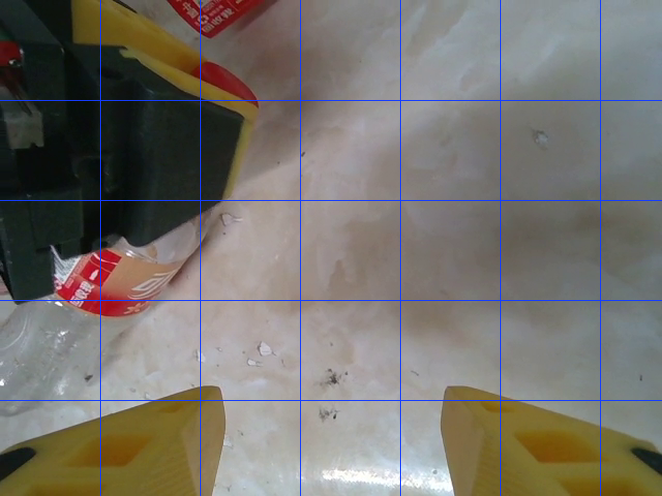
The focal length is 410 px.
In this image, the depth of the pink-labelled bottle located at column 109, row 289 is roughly 19.4 cm.
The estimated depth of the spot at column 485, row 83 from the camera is 15.2 cm.
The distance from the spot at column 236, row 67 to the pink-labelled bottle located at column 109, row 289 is 13.5 cm.
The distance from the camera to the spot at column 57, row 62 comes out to 9.6 cm.
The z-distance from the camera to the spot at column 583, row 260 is 13.2 cm.
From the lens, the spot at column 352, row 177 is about 18.0 cm away.
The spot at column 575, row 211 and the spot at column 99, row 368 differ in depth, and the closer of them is the spot at column 575, row 211.
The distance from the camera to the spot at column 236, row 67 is 22.3 cm.
